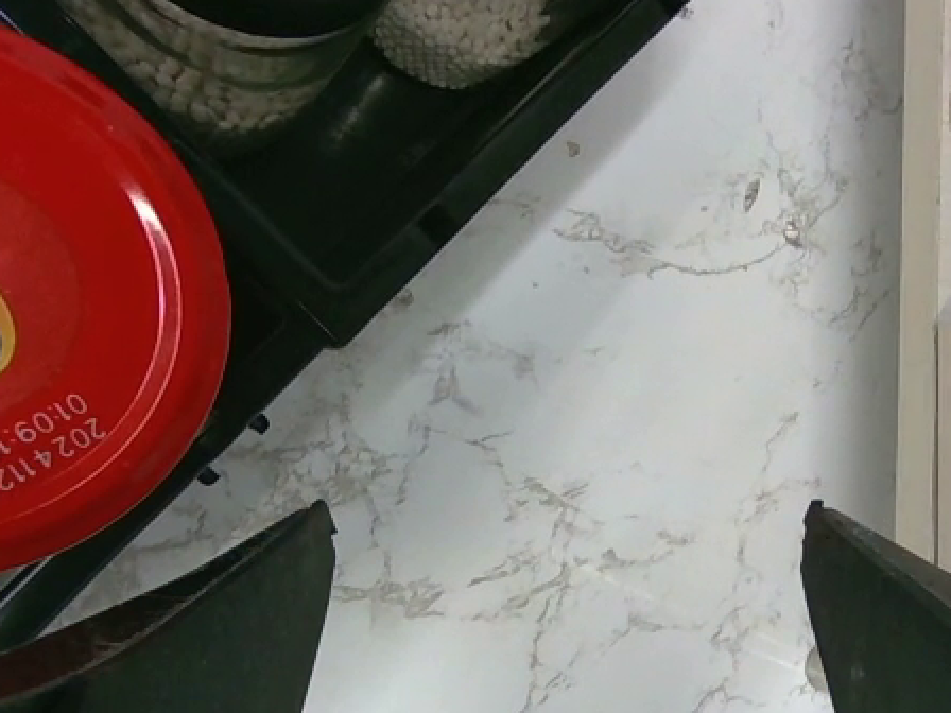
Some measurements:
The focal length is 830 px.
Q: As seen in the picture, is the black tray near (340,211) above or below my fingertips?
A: above
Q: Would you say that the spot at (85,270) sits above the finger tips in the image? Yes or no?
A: yes
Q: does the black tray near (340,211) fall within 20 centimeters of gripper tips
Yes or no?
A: yes
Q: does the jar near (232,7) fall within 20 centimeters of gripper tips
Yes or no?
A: yes
